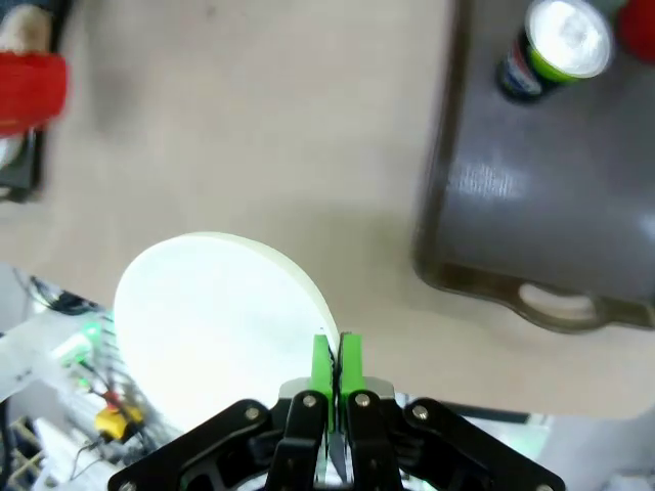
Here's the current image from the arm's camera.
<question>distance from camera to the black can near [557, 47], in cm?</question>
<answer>15.5</answer>
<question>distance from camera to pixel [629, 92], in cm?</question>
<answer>23.6</answer>
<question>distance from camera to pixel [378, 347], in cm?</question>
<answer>34.9</answer>
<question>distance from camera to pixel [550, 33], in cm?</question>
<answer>15.4</answer>
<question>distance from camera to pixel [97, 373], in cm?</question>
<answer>60.4</answer>
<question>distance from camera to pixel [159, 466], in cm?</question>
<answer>7.2</answer>
